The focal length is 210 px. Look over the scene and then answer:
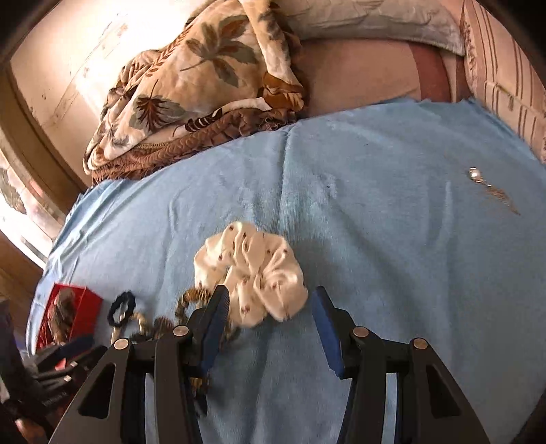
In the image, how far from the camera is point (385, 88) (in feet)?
0.95

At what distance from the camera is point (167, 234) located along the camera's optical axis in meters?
0.27

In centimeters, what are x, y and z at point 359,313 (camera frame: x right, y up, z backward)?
(6.4, -5.5, -13.3)

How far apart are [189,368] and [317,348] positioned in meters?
0.10

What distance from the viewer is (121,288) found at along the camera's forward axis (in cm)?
23.7

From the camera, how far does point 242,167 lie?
300mm

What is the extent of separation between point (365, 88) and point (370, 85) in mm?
13

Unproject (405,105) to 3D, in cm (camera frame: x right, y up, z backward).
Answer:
(25.4, 24.4, -27.4)

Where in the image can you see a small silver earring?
[478,176]

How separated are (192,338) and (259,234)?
0.10 metres

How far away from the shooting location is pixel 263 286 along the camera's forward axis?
14.4cm

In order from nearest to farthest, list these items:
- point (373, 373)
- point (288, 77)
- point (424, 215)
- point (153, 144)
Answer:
point (373, 373) → point (424, 215) → point (288, 77) → point (153, 144)

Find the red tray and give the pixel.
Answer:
[85,303]

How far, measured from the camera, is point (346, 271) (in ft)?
0.51

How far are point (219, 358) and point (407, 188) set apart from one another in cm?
23.6

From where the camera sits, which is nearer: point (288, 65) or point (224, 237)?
point (224, 237)

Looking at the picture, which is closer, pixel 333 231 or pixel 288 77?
pixel 333 231

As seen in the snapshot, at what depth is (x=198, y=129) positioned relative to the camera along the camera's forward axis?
1.236 feet

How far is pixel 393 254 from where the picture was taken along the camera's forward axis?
14.6 cm

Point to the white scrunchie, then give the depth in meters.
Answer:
[252,269], 0.151 meters
